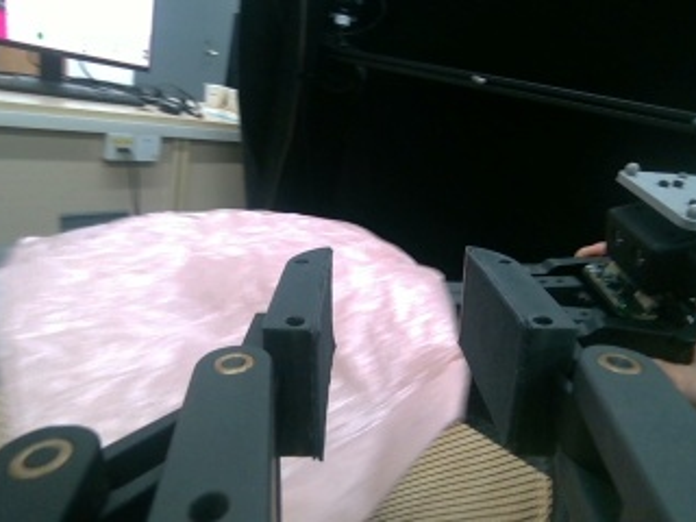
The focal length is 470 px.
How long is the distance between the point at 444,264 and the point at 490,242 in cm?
16.6

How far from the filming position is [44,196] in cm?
140.5

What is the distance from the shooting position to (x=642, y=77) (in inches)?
38.91

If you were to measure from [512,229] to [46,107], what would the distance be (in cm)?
134.0

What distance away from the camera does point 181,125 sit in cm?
161.6

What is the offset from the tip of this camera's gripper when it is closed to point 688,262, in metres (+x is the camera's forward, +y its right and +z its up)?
(0.083, 0.132, 0.006)

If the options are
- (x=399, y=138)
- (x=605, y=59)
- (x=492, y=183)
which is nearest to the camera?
(x=605, y=59)

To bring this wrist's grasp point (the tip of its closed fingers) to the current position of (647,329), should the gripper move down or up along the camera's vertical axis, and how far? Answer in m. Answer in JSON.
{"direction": "down", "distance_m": 0.024}

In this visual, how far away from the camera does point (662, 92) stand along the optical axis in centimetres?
96.9

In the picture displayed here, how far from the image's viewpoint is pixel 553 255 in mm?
1189

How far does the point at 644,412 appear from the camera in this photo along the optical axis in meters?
0.06

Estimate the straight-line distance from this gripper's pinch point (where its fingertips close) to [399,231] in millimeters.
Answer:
1428

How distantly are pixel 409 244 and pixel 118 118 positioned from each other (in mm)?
998

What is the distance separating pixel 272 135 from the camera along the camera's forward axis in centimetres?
157.1

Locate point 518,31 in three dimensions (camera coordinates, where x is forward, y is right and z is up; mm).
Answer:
(1152, 421, 566)

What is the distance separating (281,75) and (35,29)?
0.82 meters

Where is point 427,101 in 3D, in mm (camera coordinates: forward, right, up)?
(1362, 230, 464)

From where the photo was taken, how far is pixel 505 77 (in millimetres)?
1190

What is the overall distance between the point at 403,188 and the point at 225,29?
183.66 inches

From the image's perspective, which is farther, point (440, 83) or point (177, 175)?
point (177, 175)

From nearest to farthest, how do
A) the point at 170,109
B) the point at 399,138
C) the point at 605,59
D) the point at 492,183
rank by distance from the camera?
the point at 605,59, the point at 492,183, the point at 399,138, the point at 170,109

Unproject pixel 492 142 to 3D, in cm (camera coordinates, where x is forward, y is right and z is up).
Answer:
(124.7, 38.4, 31.5)

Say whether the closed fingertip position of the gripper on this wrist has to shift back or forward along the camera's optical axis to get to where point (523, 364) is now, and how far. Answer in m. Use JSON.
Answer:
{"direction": "back", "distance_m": 0.032}

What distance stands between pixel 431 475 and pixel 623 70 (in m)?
0.96

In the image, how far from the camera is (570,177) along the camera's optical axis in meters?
1.13

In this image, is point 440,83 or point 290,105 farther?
point 290,105

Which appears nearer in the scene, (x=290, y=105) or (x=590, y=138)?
(x=590, y=138)
